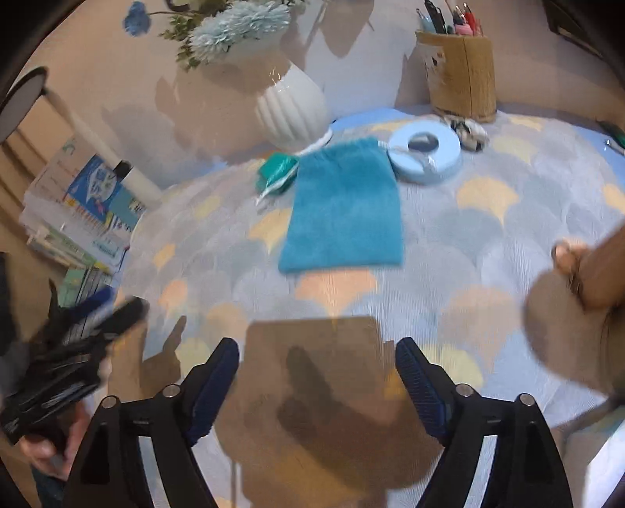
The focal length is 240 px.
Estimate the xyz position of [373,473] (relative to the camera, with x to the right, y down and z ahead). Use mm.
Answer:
(33, 111, 99)

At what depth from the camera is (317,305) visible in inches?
6.53

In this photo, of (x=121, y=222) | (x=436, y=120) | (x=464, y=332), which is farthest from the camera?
(x=121, y=222)

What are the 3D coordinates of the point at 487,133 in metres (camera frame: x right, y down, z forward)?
(0.188, -0.155, 0.177)

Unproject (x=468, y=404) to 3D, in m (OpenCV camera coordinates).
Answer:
(0.052, 0.043, 0.060)

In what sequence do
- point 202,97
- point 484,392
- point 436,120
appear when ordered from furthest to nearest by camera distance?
point 202,97 → point 436,120 → point 484,392

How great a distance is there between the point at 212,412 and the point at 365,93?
386 mm

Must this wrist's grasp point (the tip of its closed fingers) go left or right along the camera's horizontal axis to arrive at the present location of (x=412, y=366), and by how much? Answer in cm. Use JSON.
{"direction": "right", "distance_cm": 3.9}

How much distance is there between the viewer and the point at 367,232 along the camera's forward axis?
173 millimetres

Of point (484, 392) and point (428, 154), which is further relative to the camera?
point (428, 154)

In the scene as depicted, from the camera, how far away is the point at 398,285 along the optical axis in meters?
0.15

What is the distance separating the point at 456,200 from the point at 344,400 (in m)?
0.17

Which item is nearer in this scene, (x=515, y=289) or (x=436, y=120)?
(x=515, y=289)

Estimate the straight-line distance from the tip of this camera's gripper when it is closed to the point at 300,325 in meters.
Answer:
0.04

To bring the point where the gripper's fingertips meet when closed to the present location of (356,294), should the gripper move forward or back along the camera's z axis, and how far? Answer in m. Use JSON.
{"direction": "forward", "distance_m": 0.029}

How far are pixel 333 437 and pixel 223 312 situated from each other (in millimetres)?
136

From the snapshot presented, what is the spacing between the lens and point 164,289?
0.26 metres

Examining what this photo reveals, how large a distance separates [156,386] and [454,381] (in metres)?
0.26

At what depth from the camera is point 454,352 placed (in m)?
0.12

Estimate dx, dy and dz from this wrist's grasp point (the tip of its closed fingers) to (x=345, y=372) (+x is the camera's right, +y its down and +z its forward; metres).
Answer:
(0.017, 0.022, 0.007)

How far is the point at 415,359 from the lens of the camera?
3.54 inches

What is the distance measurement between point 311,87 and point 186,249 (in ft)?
0.82

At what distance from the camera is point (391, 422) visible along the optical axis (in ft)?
0.37

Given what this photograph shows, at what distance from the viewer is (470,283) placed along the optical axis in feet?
0.42

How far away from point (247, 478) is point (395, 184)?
0.832 ft

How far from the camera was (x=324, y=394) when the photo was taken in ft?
0.44

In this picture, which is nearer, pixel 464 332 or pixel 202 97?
pixel 464 332
